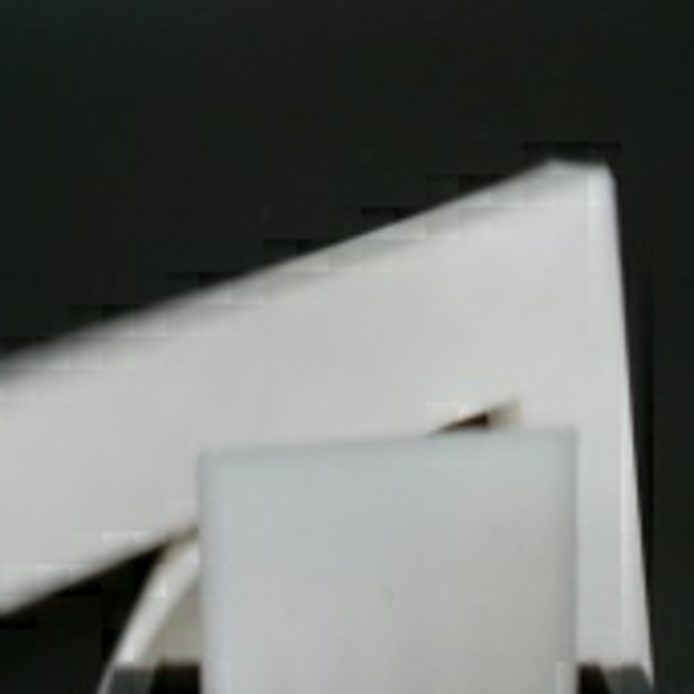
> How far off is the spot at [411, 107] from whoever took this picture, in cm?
14.4 centimeters.
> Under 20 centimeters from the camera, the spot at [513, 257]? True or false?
True.
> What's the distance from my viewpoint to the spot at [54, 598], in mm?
150 millimeters.
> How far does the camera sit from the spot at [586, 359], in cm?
12.5 centimeters.
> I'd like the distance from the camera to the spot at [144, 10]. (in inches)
5.5 inches.
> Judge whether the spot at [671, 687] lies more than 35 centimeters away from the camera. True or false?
False.
